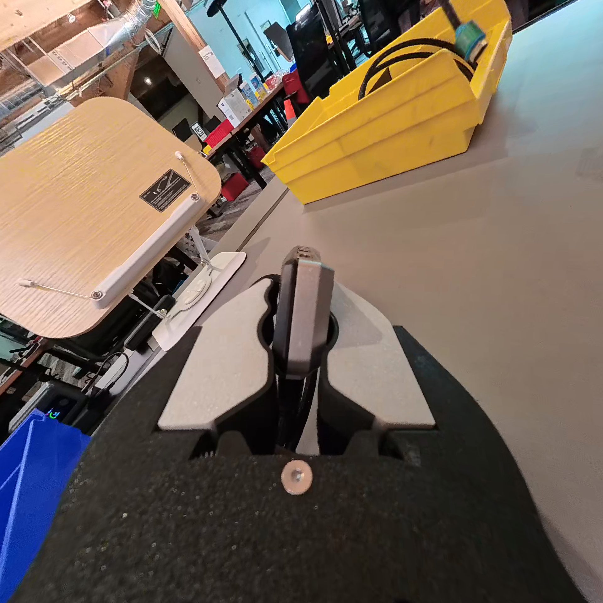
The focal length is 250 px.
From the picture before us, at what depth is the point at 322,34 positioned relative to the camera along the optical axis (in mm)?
2314

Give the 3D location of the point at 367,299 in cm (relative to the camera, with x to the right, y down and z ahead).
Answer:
(6.1, -0.2, 23.4)

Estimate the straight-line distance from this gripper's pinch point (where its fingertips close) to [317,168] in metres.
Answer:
0.301

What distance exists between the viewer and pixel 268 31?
3175mm

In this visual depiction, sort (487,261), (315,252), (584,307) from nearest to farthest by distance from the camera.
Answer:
(315,252) < (584,307) < (487,261)

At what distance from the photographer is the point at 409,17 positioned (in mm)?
1462

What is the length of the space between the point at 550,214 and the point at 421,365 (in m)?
0.194

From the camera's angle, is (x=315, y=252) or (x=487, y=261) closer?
(x=315, y=252)

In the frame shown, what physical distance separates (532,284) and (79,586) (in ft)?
0.730

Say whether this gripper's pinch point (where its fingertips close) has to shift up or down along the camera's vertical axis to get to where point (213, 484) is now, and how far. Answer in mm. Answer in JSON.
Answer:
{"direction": "down", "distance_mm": 45}

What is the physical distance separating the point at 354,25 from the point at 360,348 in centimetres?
395.5

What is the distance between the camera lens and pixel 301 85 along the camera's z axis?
8.043 ft

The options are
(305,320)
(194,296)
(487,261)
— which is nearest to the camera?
(305,320)

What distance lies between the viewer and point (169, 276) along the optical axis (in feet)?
6.534

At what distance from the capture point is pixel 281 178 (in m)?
0.429

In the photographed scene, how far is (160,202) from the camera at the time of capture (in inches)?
15.23

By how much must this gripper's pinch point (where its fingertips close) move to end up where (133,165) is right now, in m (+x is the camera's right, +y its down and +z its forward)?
(-0.256, -0.197, 0.243)

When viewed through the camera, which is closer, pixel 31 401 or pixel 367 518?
pixel 367 518

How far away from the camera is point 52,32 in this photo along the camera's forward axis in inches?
149.66

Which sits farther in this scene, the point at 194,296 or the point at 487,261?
the point at 194,296

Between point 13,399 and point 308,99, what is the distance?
3.410 m

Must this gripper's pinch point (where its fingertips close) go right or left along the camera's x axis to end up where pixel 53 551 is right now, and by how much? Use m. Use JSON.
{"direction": "left", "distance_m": 0.041}

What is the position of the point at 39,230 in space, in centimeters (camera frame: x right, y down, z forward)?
(-34.6, -9.4, 33.4)

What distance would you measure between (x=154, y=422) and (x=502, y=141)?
0.365m

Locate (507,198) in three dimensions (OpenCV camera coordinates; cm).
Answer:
(17.2, -8.6, 21.1)

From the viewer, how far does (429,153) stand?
11.73 inches

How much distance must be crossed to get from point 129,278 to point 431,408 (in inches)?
15.35
